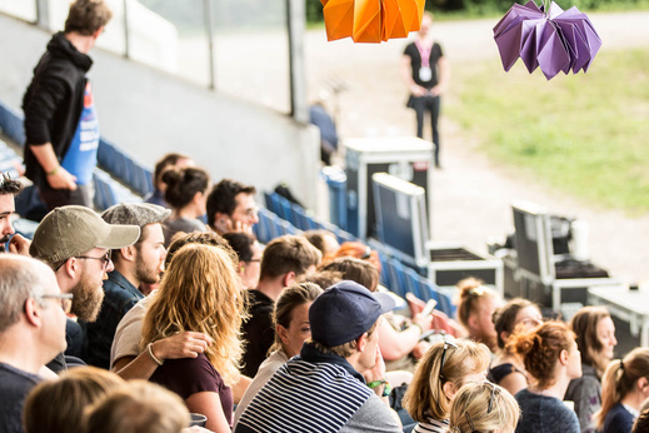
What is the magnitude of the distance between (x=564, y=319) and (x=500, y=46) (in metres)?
8.48

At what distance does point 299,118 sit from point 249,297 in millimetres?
13371

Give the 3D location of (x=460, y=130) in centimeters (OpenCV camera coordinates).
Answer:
(255, -160, 4313)

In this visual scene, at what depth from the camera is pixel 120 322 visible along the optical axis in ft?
26.4

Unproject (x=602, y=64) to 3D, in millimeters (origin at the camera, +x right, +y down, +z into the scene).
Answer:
(5753, -3149, 47715)

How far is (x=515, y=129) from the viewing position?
141ft

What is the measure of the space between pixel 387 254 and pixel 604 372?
245 inches

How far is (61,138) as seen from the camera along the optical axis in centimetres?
1302

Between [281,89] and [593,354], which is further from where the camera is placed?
[281,89]

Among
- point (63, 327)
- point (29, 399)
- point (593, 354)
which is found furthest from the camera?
point (593, 354)

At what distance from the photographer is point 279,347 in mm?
8032

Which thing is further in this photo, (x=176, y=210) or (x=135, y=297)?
(x=176, y=210)

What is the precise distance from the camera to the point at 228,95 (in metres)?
22.9

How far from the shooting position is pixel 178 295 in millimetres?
7472

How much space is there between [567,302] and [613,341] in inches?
200

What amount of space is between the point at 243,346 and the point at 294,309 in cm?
154

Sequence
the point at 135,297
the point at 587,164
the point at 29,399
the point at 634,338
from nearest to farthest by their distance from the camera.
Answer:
1. the point at 29,399
2. the point at 135,297
3. the point at 634,338
4. the point at 587,164

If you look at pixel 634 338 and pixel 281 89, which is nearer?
pixel 634 338

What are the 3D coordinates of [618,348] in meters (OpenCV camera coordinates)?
(1.91, 0.86, 14.95)

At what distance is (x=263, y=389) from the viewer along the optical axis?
6.80m

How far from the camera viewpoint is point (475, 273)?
17091 millimetres

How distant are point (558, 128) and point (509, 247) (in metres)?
24.5

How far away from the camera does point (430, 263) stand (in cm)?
1714
